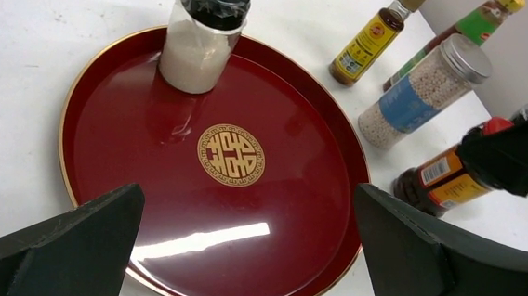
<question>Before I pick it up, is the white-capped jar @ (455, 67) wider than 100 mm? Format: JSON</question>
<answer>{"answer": false}</answer>
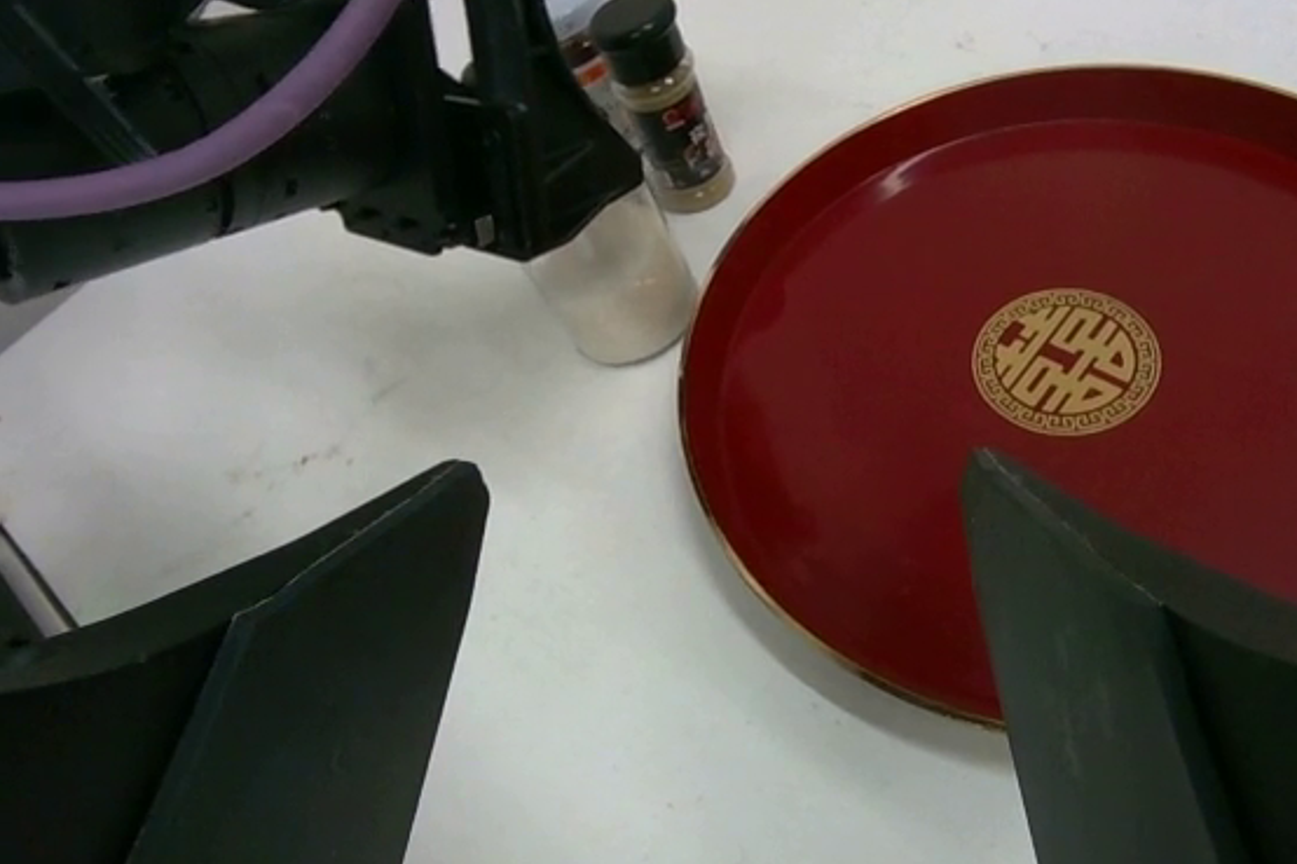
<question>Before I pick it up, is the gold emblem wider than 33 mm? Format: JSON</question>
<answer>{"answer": true}</answer>
